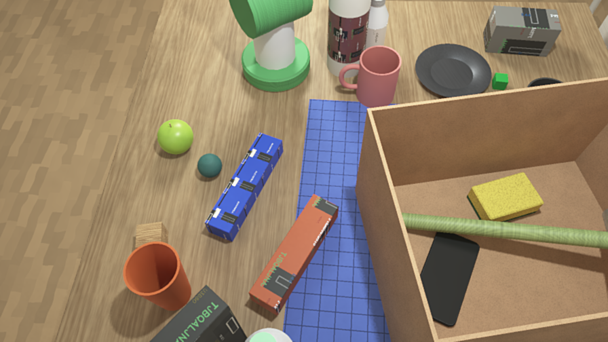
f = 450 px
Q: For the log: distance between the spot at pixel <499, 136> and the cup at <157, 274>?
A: The vector from the spot at pixel <499, 136> to the cup at <157, 274> has a length of 56.1 cm.
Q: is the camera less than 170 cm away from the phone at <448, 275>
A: Yes
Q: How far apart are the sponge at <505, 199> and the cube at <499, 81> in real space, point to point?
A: The cube at <499, 81> lies at a distance from the sponge at <505, 199> of about 27.3 cm.
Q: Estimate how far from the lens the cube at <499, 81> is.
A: From where the picture was taken, the cube at <499, 81> is about 88.2 cm away.
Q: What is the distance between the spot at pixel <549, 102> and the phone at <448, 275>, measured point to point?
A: A straight line from the spot at pixel <549, 102> to the phone at <448, 275> would be 29.0 cm long.
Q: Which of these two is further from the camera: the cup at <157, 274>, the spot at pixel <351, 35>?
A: In terms of distance to the camera, between the cup at <157, 274> and the spot at pixel <351, 35> the larger belongs to the spot at pixel <351, 35>.
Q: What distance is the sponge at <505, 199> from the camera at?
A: In camera coordinates, the sponge at <505, 199> has a depth of 72.8 cm.
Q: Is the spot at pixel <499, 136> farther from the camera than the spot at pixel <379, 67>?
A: No
